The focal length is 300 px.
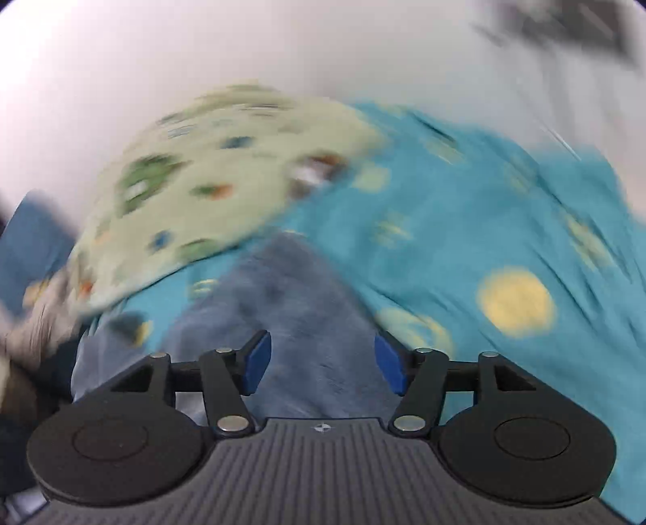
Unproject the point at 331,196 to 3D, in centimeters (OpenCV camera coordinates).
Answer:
(1.0, -10.4, 46.1)

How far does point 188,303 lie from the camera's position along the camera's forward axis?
462 millimetres

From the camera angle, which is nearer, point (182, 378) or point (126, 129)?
point (182, 378)

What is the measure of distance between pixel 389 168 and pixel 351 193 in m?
0.069

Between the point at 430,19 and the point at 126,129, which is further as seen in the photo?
the point at 126,129

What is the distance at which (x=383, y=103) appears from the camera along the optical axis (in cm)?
71.6

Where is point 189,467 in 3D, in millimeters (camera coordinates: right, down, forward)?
(-24, 36, 40)

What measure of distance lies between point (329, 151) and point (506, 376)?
47.1cm

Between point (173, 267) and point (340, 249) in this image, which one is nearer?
point (340, 249)

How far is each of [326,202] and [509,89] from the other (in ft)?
1.130

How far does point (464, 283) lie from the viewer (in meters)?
0.259

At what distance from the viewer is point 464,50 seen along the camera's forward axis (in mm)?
350

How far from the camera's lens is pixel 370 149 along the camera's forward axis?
1.567ft

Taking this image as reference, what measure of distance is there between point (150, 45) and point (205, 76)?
0.274 m

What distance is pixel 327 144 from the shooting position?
19.46 inches

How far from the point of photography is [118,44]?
2.286ft

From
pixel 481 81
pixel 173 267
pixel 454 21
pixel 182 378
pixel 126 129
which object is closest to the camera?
pixel 182 378

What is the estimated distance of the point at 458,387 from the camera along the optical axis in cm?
8.2

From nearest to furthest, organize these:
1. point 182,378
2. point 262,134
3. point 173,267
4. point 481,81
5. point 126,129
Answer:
point 182,378, point 481,81, point 173,267, point 262,134, point 126,129

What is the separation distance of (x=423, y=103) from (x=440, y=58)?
15.0 centimetres

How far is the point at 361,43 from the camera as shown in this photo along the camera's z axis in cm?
57.7

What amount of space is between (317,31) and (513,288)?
875 mm

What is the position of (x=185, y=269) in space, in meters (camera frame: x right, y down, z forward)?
(-0.270, 0.012, 0.539)
